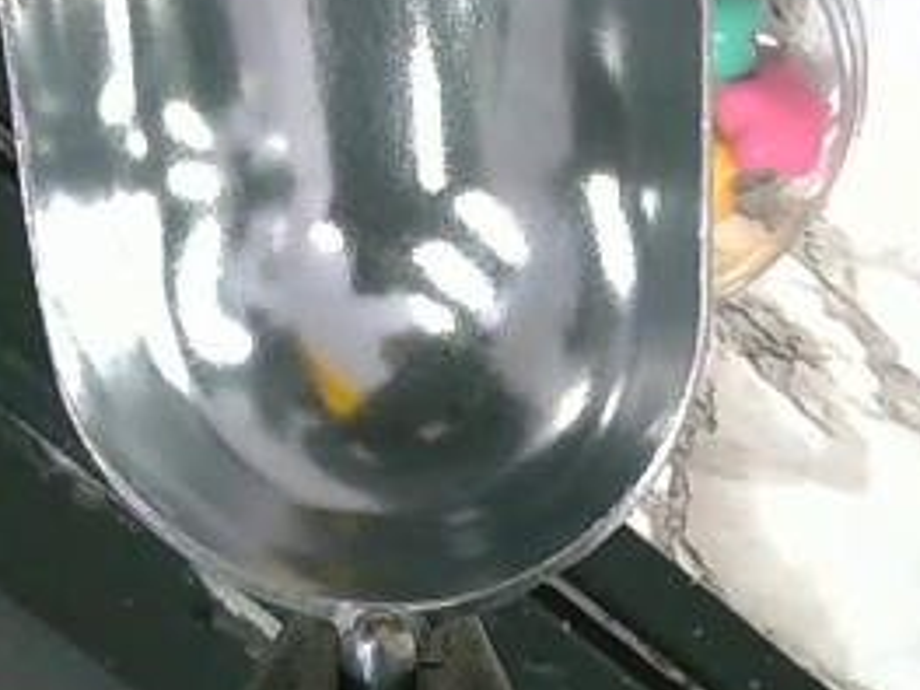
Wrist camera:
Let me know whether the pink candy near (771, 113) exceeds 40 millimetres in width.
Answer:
nope
